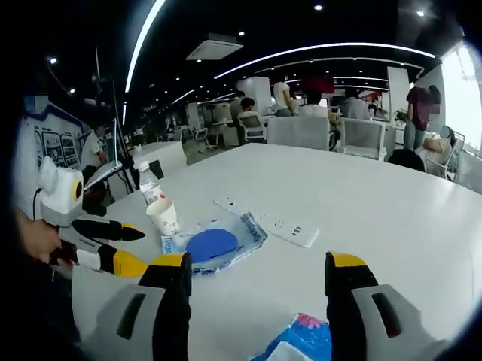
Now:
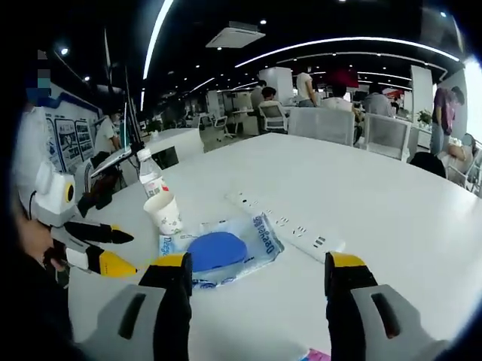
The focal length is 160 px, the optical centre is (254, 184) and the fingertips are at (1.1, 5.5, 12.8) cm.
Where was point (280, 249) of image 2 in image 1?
[265, 237]
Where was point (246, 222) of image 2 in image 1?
[235, 220]
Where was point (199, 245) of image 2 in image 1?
[196, 241]
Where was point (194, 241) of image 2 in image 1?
[192, 238]
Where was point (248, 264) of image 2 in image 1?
[240, 251]
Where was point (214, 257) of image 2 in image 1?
[211, 249]
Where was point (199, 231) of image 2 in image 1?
[195, 230]
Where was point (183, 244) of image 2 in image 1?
[183, 241]
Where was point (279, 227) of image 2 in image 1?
[262, 222]
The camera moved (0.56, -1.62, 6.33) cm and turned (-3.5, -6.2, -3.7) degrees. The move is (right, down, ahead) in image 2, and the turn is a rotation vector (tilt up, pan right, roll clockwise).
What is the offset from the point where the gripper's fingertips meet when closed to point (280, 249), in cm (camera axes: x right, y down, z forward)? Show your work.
Same point in image 1: (265, 237)
Lens distortion: too large to triangulate
Estimated depth ≈ 22.1 cm
Right of the camera ≈ 3.9 cm
Down from the camera ≈ 9.7 cm
From the fingertips = (right, down, depth) − fingertips = (3.9, 9.7, 22.1) − (1.1, 5.5, 12.8) = (2.8, 4.2, 9.3) cm
Would the fingertips close on that exact spot? no
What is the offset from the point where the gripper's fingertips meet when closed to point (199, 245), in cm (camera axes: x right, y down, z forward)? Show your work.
Same point in image 1: (196, 241)
Lens distortion: too large to triangulate
Estimated depth ≈ 25.5 cm
Right of the camera ≈ -9.7 cm
Down from the camera ≈ 10.8 cm
From the fingertips = (right, down, depth) − fingertips = (-9.7, 10.8, 25.5) − (1.1, 5.5, 12.8) = (-10.8, 5.3, 12.7) cm
Would the fingertips close on that exact spot? no
